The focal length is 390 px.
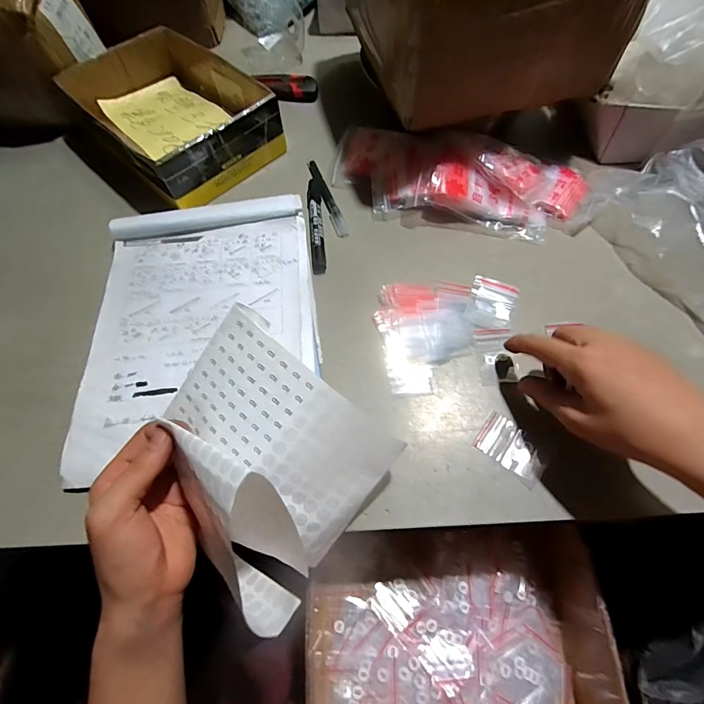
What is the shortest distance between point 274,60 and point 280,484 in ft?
2.17

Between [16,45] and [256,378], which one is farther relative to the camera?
[16,45]

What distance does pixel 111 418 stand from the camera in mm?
358

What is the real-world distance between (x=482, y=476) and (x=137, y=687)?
288 mm

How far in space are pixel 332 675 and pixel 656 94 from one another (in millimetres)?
712

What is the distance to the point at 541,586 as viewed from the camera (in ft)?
1.30

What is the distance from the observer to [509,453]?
1.115ft

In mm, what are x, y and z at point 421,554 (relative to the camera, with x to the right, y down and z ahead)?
(74, 214, 417)

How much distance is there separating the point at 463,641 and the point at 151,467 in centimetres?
32.2

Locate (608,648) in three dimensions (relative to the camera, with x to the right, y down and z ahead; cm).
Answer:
(21.3, 24.6, 32.7)

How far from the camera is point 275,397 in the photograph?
283 mm

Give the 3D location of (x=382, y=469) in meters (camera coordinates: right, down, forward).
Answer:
(0.023, 0.089, 0.299)

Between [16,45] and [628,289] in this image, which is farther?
[16,45]

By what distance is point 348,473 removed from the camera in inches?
11.61

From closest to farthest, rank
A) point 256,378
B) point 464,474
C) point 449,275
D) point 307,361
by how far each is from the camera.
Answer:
point 256,378
point 464,474
point 307,361
point 449,275

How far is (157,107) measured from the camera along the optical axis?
556 millimetres

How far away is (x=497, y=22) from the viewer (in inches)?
14.01

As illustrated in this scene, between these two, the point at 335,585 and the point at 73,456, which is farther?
the point at 335,585

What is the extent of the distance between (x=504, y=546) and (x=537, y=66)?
19.47 inches

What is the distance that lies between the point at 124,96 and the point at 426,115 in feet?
1.45

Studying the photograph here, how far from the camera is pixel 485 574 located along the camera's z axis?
39.7 centimetres

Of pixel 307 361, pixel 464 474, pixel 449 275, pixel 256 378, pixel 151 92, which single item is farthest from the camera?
pixel 151 92

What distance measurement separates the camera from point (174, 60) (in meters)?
0.57
